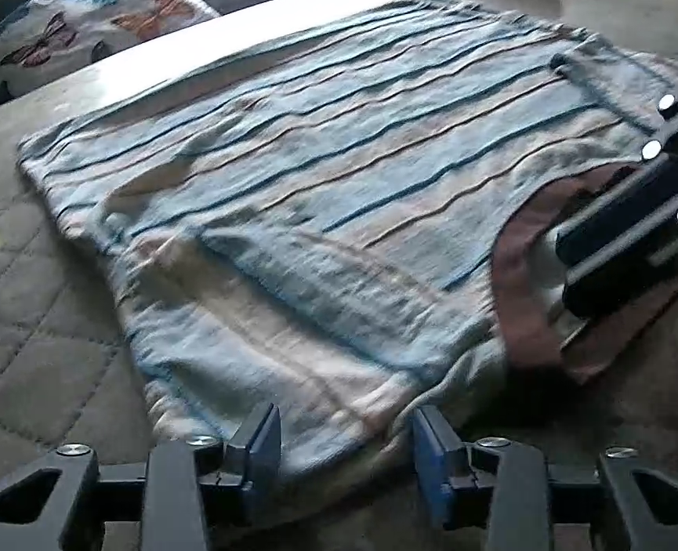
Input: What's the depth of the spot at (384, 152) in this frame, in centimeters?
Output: 32 cm.
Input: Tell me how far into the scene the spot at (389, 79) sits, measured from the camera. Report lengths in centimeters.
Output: 40 cm.
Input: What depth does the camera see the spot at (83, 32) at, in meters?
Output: 1.38 m.
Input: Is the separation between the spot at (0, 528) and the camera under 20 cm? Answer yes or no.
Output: Yes.
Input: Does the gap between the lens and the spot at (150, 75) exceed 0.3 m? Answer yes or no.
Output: Yes.
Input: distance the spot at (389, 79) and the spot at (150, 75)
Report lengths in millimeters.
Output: 246 mm.
